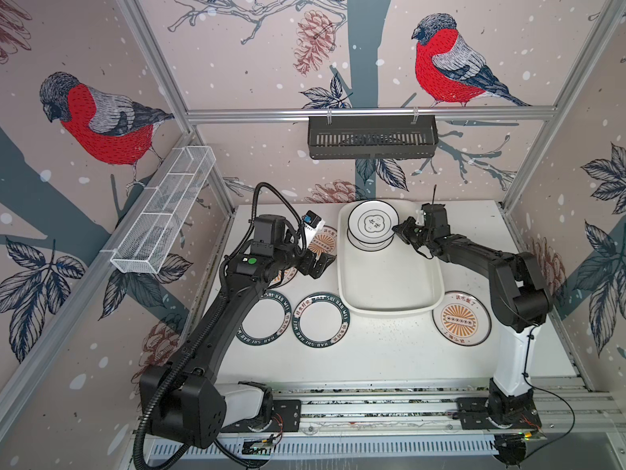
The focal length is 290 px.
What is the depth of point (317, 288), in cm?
99.0
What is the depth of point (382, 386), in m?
0.813
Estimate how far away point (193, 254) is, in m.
1.009
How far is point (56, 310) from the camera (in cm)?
55.8
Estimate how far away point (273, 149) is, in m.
1.075
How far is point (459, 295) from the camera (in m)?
0.955
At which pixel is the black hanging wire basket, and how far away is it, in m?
(328, 138), 0.956 m
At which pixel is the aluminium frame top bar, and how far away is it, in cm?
(512, 113), 94.0 cm
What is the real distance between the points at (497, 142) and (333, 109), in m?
0.594
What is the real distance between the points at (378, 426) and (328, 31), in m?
1.054
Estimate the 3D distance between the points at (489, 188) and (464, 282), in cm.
45.1
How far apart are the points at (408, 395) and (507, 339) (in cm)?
35.2
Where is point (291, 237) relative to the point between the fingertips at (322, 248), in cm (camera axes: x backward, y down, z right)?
7.5, -3.3, -7.0
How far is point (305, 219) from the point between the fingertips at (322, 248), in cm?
15.0
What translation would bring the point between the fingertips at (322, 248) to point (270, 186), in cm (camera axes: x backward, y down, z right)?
14.9, -14.8, -10.0
